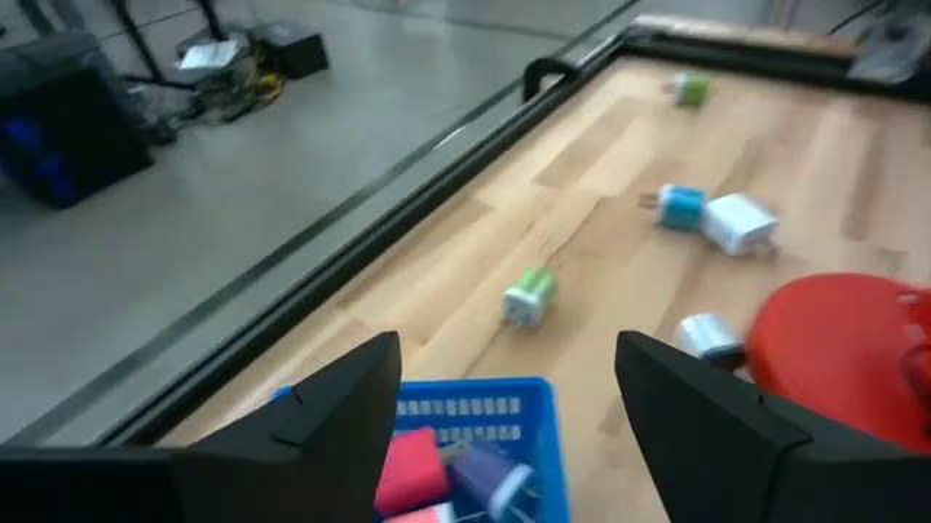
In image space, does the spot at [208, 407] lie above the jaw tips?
no

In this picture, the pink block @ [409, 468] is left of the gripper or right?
left

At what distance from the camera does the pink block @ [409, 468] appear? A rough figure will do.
about 25 cm

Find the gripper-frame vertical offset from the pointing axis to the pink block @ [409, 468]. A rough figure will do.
down 13 cm

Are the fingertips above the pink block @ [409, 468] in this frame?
yes

